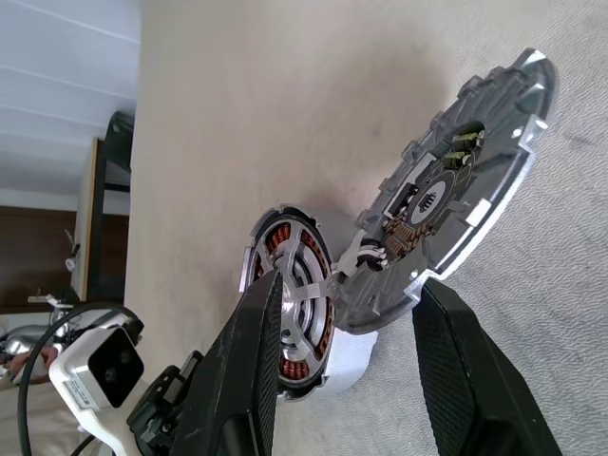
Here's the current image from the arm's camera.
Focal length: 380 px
Prompt: How far is the spot at pixel 517,30 located from the spot at pixel 351,207, in mm? A rough figure will do.
Response: 99 mm

Prompt: Find the notched silver lid and give the pixel.
Response: 456,185

Prompt: For this image, is the spot at pixel 425,205 less than 200 mm away from the camera? (yes/no)
Response: yes

